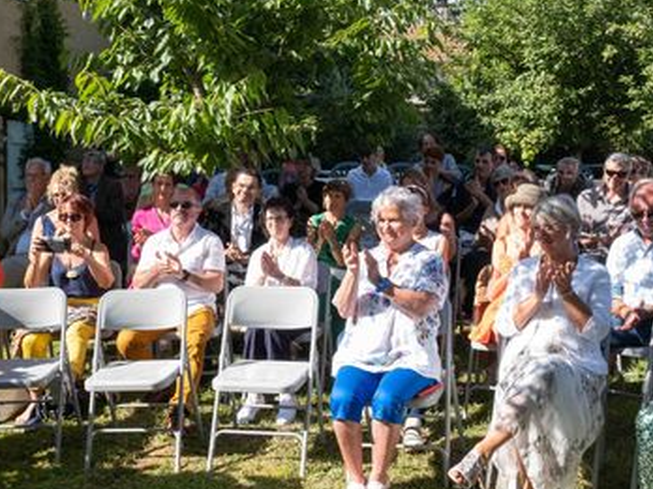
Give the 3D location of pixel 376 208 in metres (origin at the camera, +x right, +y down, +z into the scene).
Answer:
(0.26, -0.18, 5.06)

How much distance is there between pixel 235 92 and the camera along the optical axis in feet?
21.5

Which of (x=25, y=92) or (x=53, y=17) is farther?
(x=53, y=17)

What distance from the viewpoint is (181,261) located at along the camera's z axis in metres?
6.12

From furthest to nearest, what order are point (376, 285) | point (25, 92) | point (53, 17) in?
point (53, 17) → point (25, 92) → point (376, 285)

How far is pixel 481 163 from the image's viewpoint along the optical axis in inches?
362

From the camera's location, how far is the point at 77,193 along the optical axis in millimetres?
6057

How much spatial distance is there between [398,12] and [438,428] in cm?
313

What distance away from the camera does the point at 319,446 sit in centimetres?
556

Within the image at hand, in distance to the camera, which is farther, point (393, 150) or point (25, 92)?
point (393, 150)

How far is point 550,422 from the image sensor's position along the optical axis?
4.29 meters

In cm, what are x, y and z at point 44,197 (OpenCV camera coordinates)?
(-219, -36, 770)

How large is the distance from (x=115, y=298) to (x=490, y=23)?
11.8 m

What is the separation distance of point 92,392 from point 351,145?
273 inches

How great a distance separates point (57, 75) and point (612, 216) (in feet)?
24.4

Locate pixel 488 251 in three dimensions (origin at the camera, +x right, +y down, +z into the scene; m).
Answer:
(1.25, 0.06, 7.60)

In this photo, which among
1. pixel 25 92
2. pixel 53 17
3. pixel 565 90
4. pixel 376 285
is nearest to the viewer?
pixel 376 285

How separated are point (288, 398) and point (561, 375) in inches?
76.9

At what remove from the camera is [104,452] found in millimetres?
5504

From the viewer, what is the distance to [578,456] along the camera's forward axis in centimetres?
432

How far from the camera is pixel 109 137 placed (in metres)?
7.17

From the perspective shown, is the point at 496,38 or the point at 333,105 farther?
the point at 496,38

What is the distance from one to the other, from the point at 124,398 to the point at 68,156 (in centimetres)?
679
